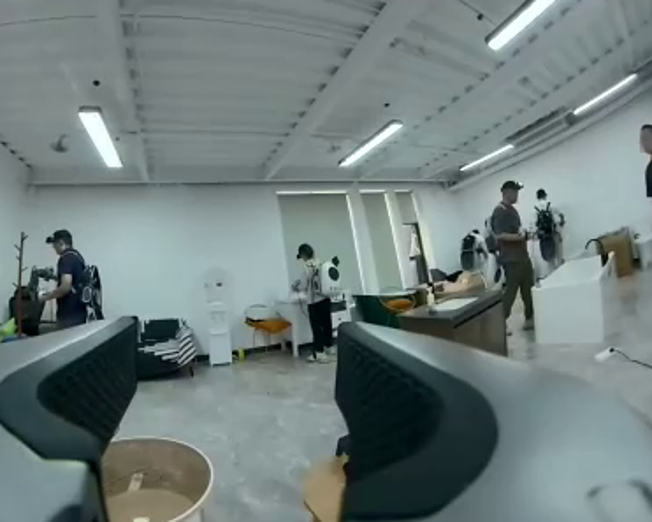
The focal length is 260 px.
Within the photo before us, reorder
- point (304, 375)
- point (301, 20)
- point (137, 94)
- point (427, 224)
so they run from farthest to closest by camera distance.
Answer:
point (427, 224) → point (304, 375) → point (137, 94) → point (301, 20)

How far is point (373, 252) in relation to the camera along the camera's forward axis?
5.217m

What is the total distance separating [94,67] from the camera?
3.550ft

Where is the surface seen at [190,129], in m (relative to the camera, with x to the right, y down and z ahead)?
(-1.422, -1.413, 2.352)

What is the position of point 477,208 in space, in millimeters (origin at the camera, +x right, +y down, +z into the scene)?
(3206, -944, 5523)

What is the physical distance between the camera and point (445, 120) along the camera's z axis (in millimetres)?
3212

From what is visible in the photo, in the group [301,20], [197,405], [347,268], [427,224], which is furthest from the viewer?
[427,224]

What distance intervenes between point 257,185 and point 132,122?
7.943 ft

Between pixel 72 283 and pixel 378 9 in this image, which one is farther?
pixel 72 283

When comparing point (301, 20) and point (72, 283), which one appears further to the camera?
point (72, 283)

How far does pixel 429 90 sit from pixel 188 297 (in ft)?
13.114

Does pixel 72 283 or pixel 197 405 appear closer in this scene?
pixel 72 283

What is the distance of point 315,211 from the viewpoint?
15.306 feet

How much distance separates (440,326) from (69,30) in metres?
3.150

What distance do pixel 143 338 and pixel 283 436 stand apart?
235.7cm

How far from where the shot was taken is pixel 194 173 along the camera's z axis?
10.911 ft

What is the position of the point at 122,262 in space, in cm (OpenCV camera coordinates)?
(-268.1, 16.3, 290.5)

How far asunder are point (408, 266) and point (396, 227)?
2.655 feet

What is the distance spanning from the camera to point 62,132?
1.615 m

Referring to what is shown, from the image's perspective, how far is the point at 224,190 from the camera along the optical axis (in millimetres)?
3738

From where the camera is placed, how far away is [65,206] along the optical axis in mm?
2449

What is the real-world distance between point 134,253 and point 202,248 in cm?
98.5

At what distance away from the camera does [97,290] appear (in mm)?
1925
